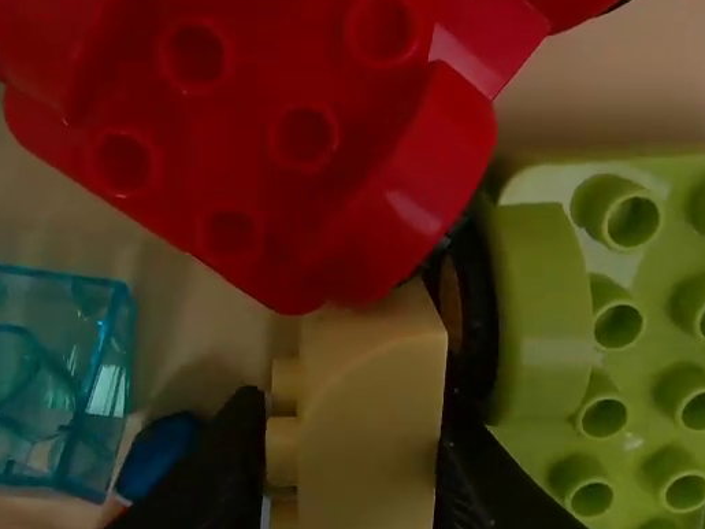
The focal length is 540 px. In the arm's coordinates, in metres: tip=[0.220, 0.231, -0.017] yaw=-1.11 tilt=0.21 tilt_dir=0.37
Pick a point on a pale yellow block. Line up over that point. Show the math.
Pale yellow block: at (371, 418)
Going straight down, the gripper lands at: (337, 410)
Offset right in the picture ≈ 0.004 m
Offset up in the picture ≈ 0.013 m
Picture right, in the arm's axes = (cos(yaw), sin(yaw)) = (cos(-1.11), sin(-1.11)) = (0.445, -0.896)
Picture up, in the arm's axes = (-sin(yaw), cos(yaw)) = (0.896, 0.445)
Move = offset right × picture right + offset up × picture up = 0.004 × (0.445, -0.896) + 0.013 × (0.896, 0.445) = (0.013, 0.002) m
Goal = tip + move = (0.220, 0.231) + (0.013, 0.002) = (0.233, 0.233) m
Length of the move = √(0.013² + 0.002²) = 0.013 m
Lined up before moving (within 0.02 m)? 0.013 < 0.02, so yes
